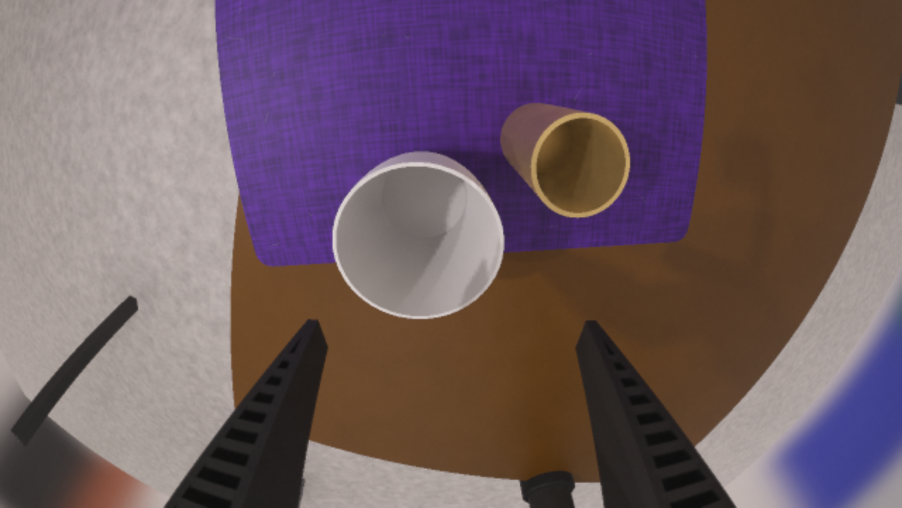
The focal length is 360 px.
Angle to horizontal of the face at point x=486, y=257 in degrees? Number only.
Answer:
87
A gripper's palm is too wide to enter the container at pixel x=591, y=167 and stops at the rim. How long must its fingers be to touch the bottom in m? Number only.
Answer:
0.088
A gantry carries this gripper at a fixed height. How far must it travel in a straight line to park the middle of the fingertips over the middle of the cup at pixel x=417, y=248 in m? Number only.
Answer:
0.017
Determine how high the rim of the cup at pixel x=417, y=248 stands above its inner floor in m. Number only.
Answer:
0.088
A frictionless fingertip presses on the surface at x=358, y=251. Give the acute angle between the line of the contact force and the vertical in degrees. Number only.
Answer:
85
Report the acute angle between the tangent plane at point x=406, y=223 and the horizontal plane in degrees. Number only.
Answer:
1
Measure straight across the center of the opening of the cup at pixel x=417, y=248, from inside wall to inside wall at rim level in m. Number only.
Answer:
0.091
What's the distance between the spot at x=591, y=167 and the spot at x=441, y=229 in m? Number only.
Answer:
0.125
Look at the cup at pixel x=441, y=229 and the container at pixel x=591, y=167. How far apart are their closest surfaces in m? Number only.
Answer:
0.023
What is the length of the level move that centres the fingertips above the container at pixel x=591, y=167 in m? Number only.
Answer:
0.086
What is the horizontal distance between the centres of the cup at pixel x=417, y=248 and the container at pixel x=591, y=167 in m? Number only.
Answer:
0.098
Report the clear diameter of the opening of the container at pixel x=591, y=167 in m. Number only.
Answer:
0.051
